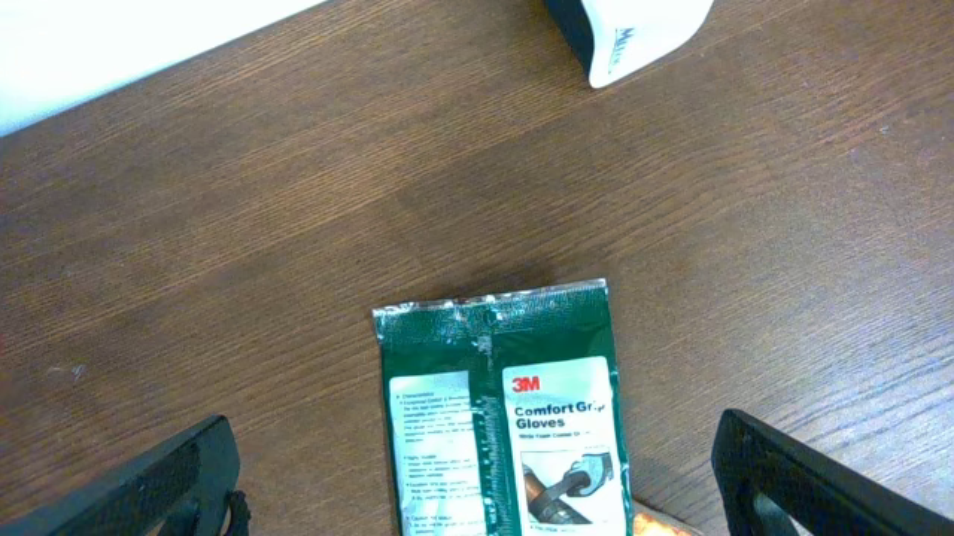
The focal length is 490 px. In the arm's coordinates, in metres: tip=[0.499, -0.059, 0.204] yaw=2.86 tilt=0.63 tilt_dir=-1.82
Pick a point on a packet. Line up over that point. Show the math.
Packet: at (498, 362)
Where the gripper would land: (482, 382)
Offset right in the picture: about 0.009 m
Offset up in the picture: about 0.012 m
Picture right, in the arm's axes = (cos(yaw), sin(yaw)) = (cos(2.86), sin(2.86)) = (-0.961, 0.278)
Picture up, in the arm's axes = (-sin(yaw), cos(yaw)) = (-0.278, -0.961)
Move = offset right * picture right + offset up * picture up = 0.009 * (-0.961, 0.278) + 0.012 * (-0.278, -0.961) = (-0.012, -0.009) m
Goal = tip + move = (0.499, -0.059) + (-0.012, -0.009) = (0.487, -0.068) m
Distance to move = sqrt((-0.012)^2 + (-0.009)^2) = 0.015 m
Already lined up (within 0.02 m)? 0.015 < 0.02, so yes
